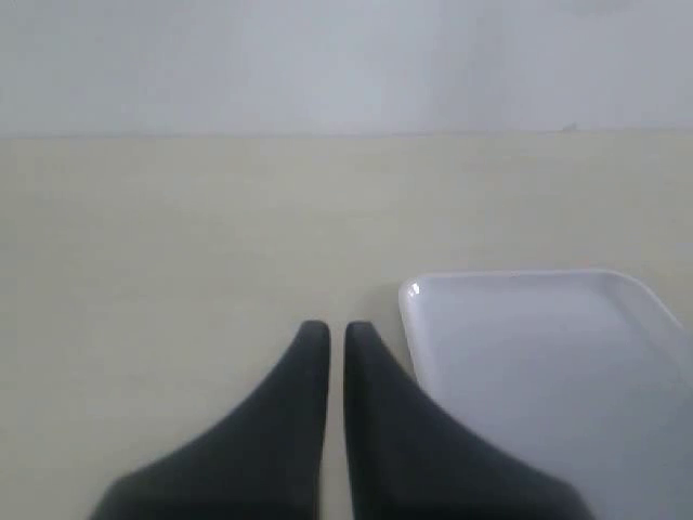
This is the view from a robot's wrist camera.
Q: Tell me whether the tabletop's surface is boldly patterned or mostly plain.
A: The tabletop's surface is mostly plain.
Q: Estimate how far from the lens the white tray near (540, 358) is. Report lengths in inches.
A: 13.8 inches.
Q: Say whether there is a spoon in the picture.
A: No, there is no spoon in the picture.
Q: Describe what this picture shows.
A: Two dark gripper fingers reach over a plain beige surface with a pale, shallow tray at the right and a whitish background behind it.
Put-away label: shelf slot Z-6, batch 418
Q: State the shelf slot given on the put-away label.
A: The shelf slot is Z-6.
